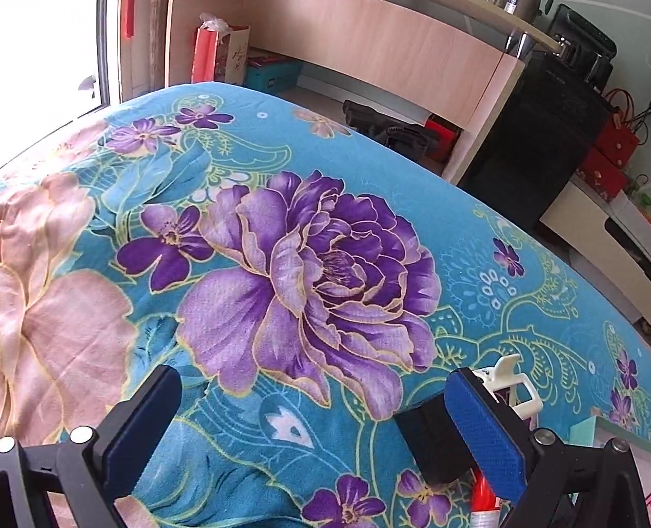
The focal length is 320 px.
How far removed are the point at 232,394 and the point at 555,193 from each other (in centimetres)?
130.4

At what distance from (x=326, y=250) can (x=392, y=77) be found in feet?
4.088

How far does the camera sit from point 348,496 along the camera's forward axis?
0.133 meters

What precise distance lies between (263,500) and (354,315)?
129mm

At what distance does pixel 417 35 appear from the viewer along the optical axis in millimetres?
983

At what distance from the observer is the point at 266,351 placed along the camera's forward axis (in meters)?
0.177

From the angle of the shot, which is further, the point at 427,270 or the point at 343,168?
the point at 343,168

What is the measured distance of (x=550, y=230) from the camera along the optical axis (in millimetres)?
1211

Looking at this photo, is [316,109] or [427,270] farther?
[316,109]

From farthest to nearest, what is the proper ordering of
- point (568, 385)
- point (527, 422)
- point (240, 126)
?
1. point (240, 126)
2. point (568, 385)
3. point (527, 422)

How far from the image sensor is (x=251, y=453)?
0.448 ft

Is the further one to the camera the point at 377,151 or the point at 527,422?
the point at 377,151

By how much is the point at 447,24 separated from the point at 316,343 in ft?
4.278

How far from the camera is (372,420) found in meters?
0.166

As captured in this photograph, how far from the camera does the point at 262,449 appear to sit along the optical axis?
0.139m

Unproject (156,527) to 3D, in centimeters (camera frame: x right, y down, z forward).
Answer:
(-7.9, 12.6, 9.5)

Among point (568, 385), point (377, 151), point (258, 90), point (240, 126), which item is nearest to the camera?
point (568, 385)

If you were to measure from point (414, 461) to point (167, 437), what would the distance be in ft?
0.454

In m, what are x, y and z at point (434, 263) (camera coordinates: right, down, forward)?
(0.093, -0.001, 0.259)

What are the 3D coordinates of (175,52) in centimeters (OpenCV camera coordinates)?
(-60.4, -88.6, 98.8)

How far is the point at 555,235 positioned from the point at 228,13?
72.51 inches

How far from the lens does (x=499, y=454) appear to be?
0.219ft

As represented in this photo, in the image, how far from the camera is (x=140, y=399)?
0.078 meters
